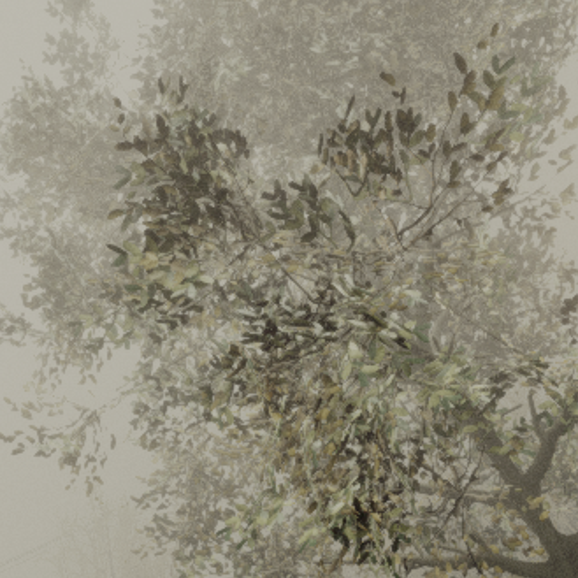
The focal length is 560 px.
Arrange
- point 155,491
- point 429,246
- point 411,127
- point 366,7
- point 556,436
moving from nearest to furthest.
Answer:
point 411,127 → point 366,7 → point 556,436 → point 429,246 → point 155,491

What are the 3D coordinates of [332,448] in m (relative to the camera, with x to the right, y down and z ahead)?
(0.32, 1.24, 4.43)

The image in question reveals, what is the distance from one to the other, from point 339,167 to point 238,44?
8.24ft

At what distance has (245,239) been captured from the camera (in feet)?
14.4

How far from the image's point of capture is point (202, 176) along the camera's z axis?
4205 millimetres

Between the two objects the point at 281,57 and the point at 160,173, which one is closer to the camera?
the point at 160,173

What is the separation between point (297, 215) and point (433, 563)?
589 centimetres

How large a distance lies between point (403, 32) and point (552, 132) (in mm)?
2541

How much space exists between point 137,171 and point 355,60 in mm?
4646

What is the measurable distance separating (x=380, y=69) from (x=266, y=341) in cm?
522

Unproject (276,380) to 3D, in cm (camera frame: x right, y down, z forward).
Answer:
(-13, 82, 510)

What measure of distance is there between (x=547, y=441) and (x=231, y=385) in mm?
5451

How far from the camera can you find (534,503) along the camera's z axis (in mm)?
6063

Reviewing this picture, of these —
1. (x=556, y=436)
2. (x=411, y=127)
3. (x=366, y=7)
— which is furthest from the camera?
(x=556, y=436)

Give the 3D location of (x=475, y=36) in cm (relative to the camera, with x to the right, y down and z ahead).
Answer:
(248, -345, 796)

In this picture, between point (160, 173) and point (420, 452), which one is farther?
point (420, 452)

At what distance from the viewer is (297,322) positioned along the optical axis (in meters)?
4.33

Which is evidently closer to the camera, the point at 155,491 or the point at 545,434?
the point at 545,434

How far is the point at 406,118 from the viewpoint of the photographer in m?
4.40

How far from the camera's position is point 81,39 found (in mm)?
9250

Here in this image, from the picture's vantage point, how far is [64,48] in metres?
9.62

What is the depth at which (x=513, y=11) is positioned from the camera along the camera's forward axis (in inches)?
298

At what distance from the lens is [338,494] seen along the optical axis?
15.0ft
